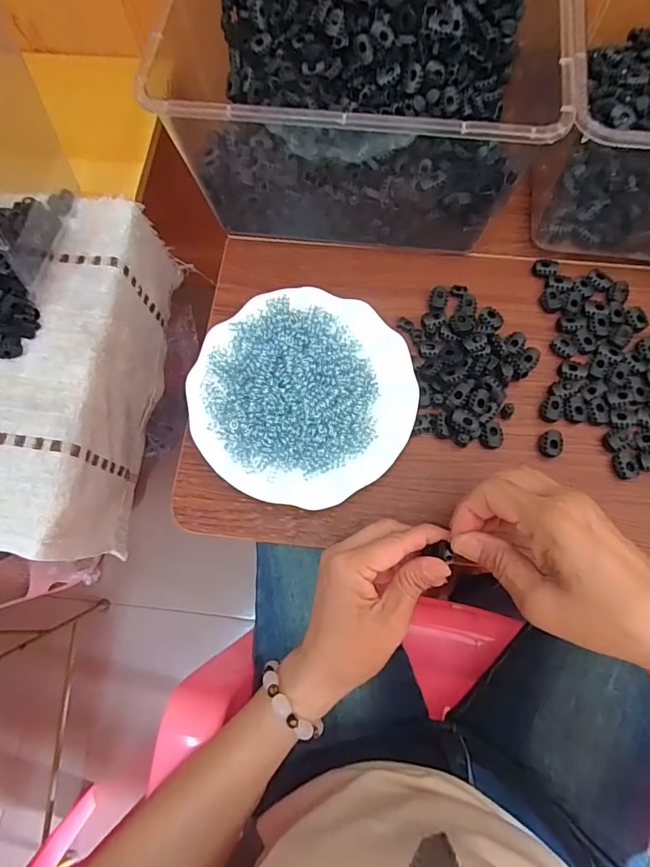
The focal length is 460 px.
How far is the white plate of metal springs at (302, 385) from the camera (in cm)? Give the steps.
Edges: (185, 395), (419, 395)
Actual size ≈ 19.4 cm
Size in the image = 419 − 185 = 234 px
Depth = focal length × actual size ÷ size in the image = 460 × 19.4 ÷ 234 = 38.1 cm
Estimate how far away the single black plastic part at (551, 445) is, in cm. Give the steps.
Edges: (550, 429), (550, 458)
Actual size ≈ 2.5 cm
Size in the image = 458 − 429 = 29 px
Depth = focal length × actual size ÷ size in the image = 460 × 2.5 ÷ 29 = 39.7 cm
